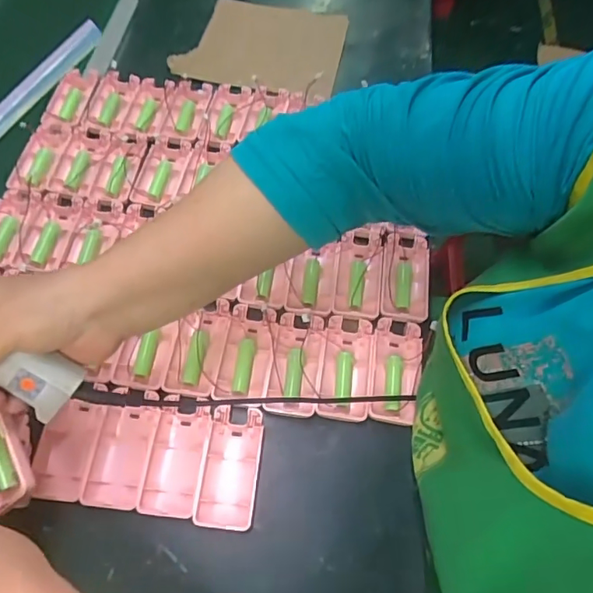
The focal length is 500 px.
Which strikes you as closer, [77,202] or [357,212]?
[357,212]

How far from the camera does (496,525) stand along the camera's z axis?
268 mm

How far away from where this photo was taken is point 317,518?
39.5 cm

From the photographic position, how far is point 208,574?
0.375m

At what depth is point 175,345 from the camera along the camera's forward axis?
17.74 inches

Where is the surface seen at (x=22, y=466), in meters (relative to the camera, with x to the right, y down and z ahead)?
(-0.183, 0.114, 0.333)

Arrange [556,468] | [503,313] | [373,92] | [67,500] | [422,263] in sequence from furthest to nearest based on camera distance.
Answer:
[422,263], [67,500], [373,92], [503,313], [556,468]

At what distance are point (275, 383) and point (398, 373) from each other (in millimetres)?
111

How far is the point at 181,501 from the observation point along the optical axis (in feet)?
1.296

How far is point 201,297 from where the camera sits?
0.352m

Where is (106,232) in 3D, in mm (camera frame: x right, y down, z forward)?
(-196, -66, 511)

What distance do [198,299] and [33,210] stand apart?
282 millimetres

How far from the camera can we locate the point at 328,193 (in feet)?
1.123

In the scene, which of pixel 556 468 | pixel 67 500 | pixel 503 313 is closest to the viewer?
pixel 556 468

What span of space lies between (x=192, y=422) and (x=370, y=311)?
0.192m

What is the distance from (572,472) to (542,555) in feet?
0.135

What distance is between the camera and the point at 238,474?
0.411 meters

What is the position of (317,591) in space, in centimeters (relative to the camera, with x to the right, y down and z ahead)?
(1.6, 22.2, 37.5)

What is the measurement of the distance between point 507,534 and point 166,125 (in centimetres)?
53.4

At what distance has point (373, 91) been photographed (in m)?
0.336

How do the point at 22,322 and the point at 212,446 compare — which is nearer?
the point at 22,322

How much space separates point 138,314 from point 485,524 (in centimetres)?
24.9

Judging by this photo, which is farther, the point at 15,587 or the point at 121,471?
the point at 121,471
